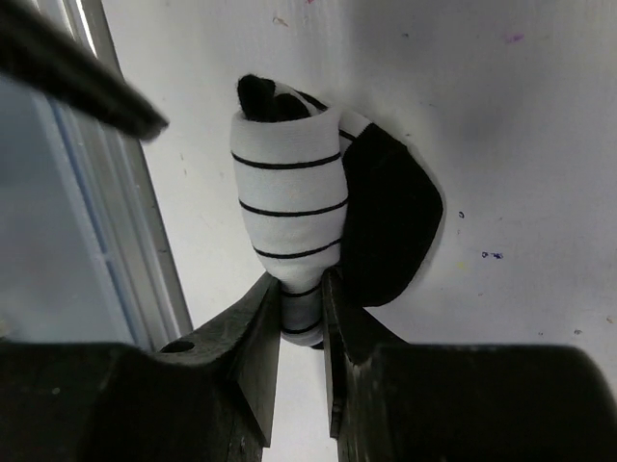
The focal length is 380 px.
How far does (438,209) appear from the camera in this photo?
122 millimetres

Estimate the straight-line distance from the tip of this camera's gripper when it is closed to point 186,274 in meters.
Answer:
0.11

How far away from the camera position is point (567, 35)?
91 mm

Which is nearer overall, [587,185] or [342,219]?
[587,185]

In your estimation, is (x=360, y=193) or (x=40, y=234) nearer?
(x=360, y=193)

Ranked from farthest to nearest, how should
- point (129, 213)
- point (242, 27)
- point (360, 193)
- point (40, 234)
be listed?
point (40, 234) → point (129, 213) → point (242, 27) → point (360, 193)

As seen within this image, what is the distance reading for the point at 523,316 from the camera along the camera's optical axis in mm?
122

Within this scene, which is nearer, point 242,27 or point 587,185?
point 587,185

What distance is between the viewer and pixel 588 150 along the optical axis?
97 millimetres

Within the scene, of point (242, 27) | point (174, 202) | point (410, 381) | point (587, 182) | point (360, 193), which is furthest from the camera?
point (174, 202)

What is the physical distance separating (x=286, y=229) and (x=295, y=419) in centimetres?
14.9

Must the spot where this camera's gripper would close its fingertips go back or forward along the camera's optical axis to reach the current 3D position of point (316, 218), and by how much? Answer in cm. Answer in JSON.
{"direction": "back", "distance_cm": 3.2}

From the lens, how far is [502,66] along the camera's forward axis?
101 mm

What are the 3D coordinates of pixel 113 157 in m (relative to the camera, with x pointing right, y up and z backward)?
(-0.123, 0.044, -0.228)

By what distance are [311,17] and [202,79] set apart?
6.2 cm

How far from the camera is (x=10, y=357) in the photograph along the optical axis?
34mm

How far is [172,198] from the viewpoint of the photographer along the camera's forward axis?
0.690 feet

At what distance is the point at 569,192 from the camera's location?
4.05 inches

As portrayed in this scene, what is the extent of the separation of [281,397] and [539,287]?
0.517 feet

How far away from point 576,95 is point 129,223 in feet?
0.79

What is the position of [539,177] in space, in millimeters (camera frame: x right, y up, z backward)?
(63, 14, -105)

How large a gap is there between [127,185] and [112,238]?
0.179 ft

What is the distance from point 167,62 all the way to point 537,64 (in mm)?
152

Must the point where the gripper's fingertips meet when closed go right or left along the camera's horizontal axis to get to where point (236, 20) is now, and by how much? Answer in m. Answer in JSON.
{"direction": "left", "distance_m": 0.025}

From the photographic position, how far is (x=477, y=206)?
0.12 meters

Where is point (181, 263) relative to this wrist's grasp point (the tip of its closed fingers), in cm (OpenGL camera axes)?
(-7.6, -0.2, -7.9)

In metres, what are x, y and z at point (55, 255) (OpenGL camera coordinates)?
(-0.235, -0.024, -0.337)
